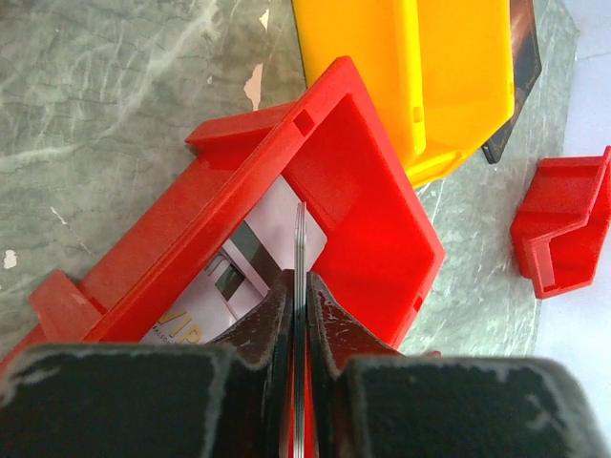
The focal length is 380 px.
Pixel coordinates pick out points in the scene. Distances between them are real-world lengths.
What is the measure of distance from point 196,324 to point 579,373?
0.673 metres

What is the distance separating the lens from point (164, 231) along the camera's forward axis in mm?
141

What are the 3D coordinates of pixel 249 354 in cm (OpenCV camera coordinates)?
(-1.0, 2.3, 6.9)

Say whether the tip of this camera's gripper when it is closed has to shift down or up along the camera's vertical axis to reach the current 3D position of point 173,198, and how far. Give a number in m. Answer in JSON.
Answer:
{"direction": "up", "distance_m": 0.033}

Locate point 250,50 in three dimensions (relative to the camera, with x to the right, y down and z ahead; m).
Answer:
(-0.028, -0.095, 0.195)

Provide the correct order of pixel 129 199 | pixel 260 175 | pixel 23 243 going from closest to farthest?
pixel 260 175
pixel 23 243
pixel 129 199

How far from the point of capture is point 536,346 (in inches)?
24.38

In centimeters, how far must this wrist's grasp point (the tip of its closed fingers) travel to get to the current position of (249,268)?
5.8

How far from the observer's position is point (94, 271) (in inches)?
5.99

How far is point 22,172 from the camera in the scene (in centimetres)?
13.7

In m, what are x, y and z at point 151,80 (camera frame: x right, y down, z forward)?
(-0.068, -0.067, 0.164)

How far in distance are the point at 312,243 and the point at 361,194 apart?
0.059 metres

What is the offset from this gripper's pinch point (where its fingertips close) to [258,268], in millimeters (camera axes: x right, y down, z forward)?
(-26, 1, 53)

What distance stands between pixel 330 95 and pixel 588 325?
26.54 inches

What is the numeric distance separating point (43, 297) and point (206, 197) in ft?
0.227

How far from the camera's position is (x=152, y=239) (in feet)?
0.467

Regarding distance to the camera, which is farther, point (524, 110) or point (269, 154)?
point (524, 110)

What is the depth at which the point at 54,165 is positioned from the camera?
14.3 centimetres

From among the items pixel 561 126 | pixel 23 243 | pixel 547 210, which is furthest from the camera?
pixel 561 126

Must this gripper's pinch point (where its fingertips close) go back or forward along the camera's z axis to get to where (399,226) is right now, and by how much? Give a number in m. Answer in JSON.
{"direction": "forward", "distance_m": 0.039}

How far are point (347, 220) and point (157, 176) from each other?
104 mm

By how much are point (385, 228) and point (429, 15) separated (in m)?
0.158

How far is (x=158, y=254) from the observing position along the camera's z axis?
0.128m

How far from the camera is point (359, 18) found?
0.577ft

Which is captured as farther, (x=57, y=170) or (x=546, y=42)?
(x=546, y=42)

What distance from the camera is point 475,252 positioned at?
16.27 inches

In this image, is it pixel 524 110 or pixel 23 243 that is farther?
pixel 524 110
